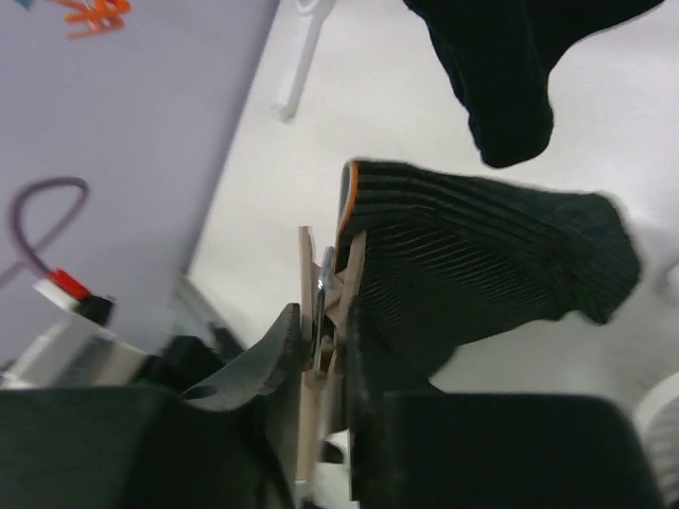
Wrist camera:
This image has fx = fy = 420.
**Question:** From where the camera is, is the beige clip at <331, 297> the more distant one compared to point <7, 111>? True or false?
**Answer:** False.

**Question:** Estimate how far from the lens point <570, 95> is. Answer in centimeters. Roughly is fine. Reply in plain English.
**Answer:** The z-distance from the camera to point <570, 95> is 38cm.

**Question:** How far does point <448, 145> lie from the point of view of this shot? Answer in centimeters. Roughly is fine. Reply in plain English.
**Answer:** The z-distance from the camera to point <448, 145> is 47cm.

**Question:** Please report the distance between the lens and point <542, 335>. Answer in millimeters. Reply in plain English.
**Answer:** From the lens, point <542, 335> is about 379mm away.

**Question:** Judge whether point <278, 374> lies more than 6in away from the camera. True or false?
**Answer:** False.

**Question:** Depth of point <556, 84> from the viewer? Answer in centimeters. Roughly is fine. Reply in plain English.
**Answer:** The depth of point <556, 84> is 39cm.

